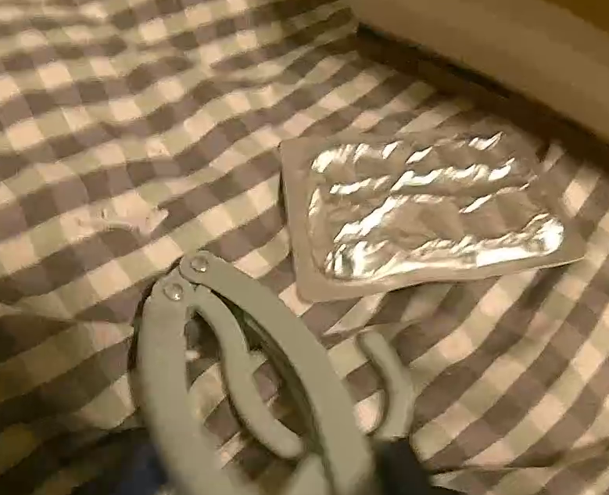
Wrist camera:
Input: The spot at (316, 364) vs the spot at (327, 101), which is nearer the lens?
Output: spot at (316, 364)
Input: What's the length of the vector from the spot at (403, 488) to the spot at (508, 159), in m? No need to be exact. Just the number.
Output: 0.13
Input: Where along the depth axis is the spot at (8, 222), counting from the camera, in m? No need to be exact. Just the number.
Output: 0.11
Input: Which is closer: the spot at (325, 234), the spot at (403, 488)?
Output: spot at (403, 488)
